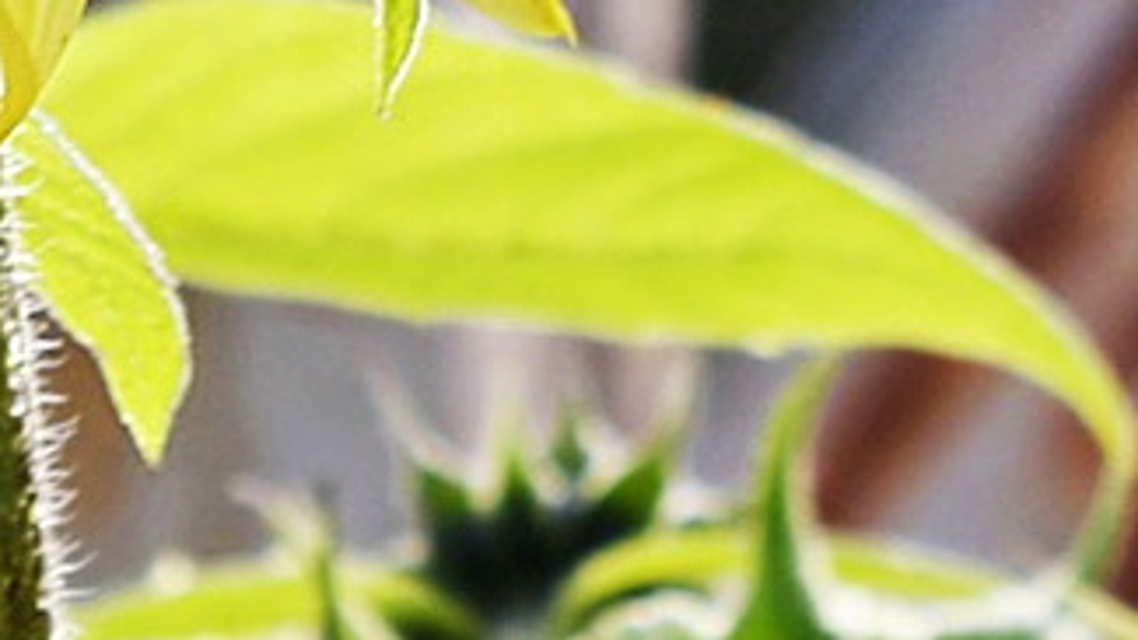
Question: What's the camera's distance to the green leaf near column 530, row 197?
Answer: Its depth is about 62.9 cm.

